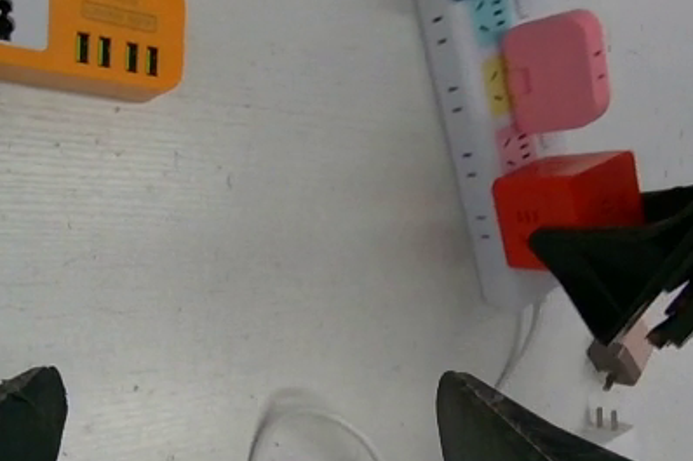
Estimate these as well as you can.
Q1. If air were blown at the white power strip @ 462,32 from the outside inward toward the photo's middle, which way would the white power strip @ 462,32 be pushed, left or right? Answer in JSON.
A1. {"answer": "left"}

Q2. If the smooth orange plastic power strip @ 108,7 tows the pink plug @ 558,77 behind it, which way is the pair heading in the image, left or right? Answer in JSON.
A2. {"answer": "left"}

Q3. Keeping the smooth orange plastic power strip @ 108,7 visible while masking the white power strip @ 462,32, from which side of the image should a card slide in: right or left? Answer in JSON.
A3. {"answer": "right"}

